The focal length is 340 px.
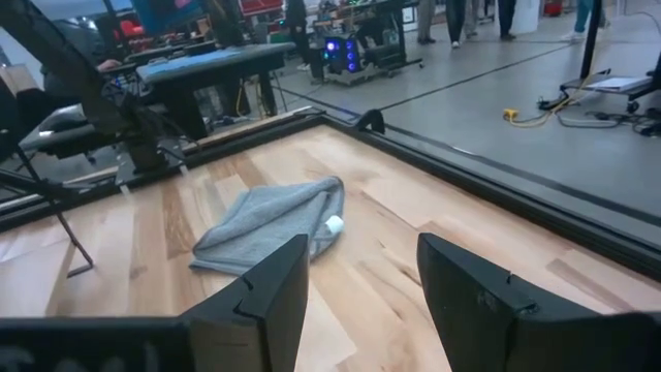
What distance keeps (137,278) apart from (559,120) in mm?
3043

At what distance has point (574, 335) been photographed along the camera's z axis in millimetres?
45

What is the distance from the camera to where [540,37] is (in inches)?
191.45

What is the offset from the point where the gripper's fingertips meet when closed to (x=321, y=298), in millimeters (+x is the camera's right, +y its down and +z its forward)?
(-20, 85, 204)

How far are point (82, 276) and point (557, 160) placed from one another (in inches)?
95.90

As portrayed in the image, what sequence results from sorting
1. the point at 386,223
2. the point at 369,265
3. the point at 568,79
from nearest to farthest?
the point at 369,265, the point at 386,223, the point at 568,79

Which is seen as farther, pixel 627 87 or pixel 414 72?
pixel 414 72

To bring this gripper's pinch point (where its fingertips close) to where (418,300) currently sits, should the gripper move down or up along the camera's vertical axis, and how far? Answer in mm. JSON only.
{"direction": "down", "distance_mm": 80}

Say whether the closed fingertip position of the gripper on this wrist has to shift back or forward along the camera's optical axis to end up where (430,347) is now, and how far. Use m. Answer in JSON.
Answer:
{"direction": "forward", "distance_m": 0.142}

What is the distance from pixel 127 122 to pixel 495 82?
12.696 feet

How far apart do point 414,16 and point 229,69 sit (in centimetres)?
501.0

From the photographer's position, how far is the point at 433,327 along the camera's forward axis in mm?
266

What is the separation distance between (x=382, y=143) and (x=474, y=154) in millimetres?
1997

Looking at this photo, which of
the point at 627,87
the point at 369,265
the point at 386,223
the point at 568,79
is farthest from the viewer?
the point at 568,79

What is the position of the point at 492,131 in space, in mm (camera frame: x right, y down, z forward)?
(1271, -441, 2637)

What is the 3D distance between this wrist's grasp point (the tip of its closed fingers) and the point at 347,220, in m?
0.307

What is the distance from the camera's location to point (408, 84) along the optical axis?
417.3 centimetres

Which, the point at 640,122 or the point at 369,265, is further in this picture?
the point at 640,122

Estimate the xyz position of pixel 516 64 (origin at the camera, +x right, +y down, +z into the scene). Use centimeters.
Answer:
(223.3, -147.9, 399.7)

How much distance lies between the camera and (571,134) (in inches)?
92.93

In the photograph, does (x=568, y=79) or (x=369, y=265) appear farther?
(x=568, y=79)

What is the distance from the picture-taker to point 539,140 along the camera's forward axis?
238.3cm

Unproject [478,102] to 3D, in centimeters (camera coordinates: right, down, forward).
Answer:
(142.2, -81.7, 321.8)

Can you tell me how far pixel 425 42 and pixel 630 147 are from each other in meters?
3.967

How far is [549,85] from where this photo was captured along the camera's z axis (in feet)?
10.664

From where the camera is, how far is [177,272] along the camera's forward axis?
0.385m

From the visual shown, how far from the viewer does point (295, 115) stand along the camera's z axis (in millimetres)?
784
